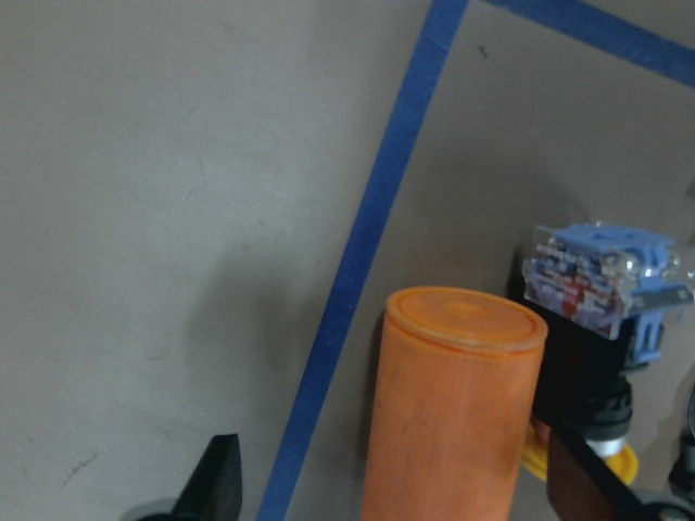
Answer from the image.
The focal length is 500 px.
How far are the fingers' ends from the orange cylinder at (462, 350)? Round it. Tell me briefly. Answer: 5 cm in a straight line.
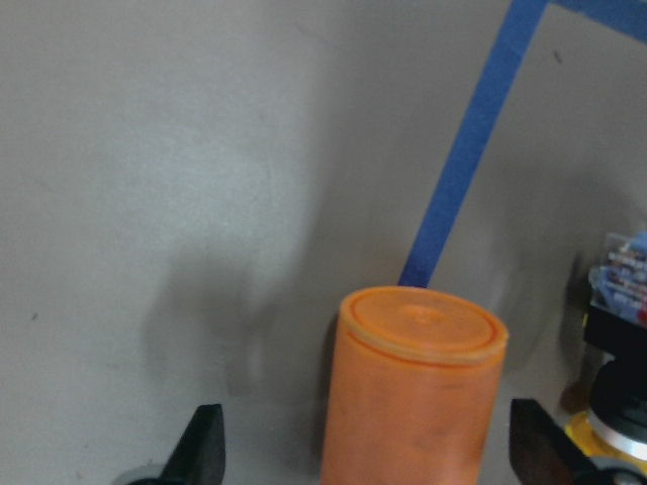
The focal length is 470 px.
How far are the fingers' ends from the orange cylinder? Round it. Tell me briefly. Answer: 5 cm in a straight line.
